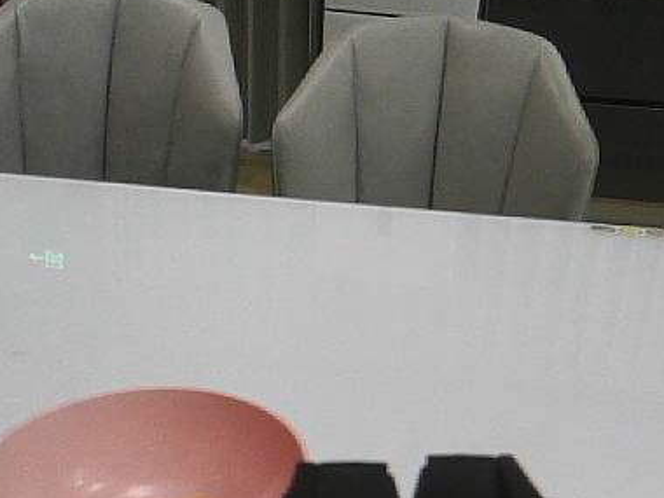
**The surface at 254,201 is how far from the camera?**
0.9 metres

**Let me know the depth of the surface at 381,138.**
1.3 metres

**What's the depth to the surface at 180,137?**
1.4 metres

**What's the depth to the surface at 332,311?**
0.7 metres

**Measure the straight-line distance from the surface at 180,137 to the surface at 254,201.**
0.5 metres

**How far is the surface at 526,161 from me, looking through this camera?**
1.3 metres

